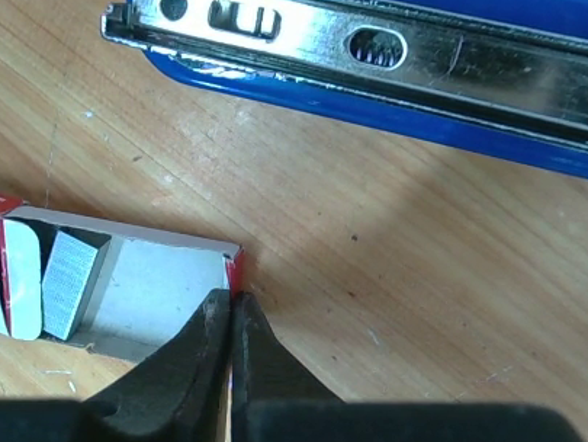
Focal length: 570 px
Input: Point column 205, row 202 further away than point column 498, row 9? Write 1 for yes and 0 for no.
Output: 1
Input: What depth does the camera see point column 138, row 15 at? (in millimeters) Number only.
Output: 102
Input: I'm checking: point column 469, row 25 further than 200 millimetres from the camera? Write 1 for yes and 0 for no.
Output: 0
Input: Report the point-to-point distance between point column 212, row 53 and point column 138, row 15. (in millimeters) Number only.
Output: 16
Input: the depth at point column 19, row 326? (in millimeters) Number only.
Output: 159
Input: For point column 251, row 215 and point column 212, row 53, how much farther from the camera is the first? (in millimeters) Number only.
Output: 40
